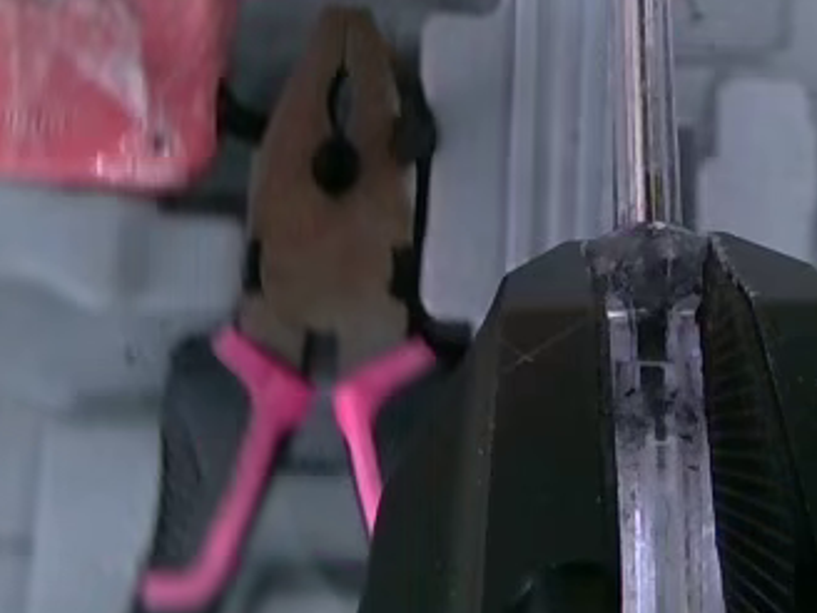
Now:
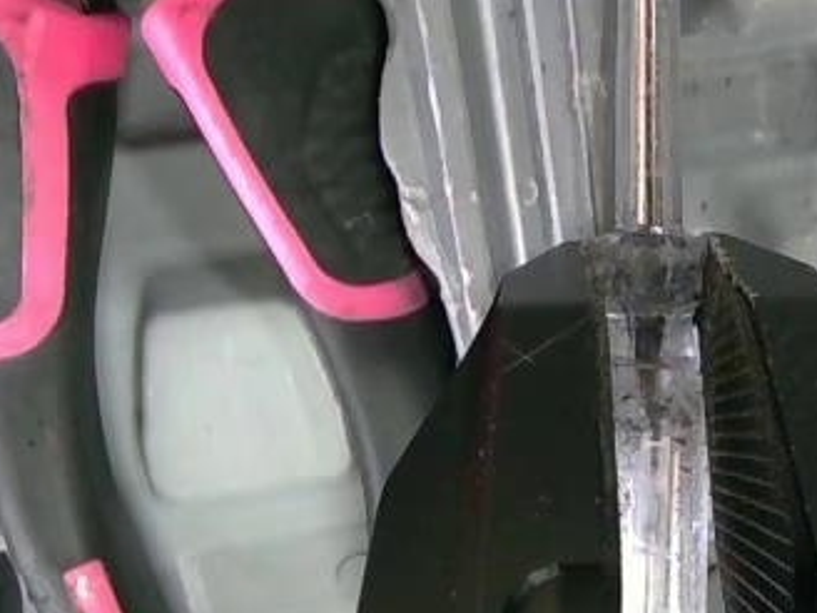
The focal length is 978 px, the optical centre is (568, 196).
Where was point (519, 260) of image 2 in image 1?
hidden
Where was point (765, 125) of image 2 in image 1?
hidden
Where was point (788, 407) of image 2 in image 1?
on the gripper
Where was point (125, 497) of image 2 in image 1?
out of view
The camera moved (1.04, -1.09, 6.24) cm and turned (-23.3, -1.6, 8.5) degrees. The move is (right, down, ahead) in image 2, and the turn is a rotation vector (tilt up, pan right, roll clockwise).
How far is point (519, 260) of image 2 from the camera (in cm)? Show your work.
In image 1: hidden, so can't triangulate
Depth by eye ≈ 10.8 cm
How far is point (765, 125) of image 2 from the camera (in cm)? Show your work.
In image 1: hidden, so can't triangulate
Depth by eye ≈ 11.7 cm
